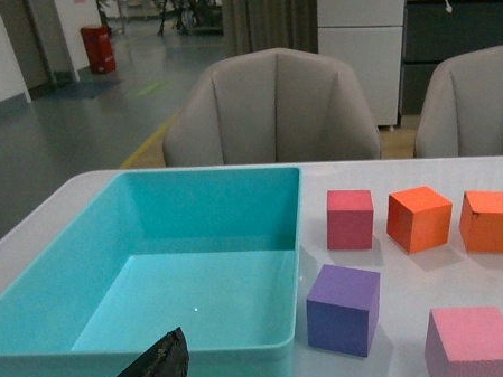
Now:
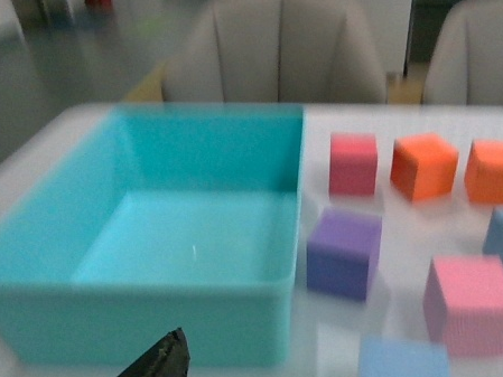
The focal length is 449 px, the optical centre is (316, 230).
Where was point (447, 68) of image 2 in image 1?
[437, 122]
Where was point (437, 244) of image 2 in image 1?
[436, 295]
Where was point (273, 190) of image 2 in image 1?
[272, 248]
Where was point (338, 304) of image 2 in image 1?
[340, 361]
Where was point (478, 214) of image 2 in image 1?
[475, 263]
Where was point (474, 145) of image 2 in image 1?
[466, 197]
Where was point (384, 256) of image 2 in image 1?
[384, 309]
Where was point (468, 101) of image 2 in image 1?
[460, 152]
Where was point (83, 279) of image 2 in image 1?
[84, 346]
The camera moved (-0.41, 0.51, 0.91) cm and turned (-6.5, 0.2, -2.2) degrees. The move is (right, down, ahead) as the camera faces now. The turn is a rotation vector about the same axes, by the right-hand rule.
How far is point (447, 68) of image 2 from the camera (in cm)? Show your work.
In image 1: (437, 122)
Lens distortion: small
Without the rotation = (437, 122) rotated by (6.5, -0.2, 2.2) degrees = (445, 71)
Disparity in y = 71 - 68 = 3 px, too small to triangulate
Estimated depth: about 93.1 cm
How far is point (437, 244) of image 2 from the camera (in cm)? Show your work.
In image 1: (436, 295)
Lens distortion: small
Without the rotation = (436, 295) rotated by (6.5, -0.2, 2.2) degrees = (431, 248)
Disparity in x = 431 - 437 = -6 px, too small to triangulate
Estimated depth: about 50.6 cm
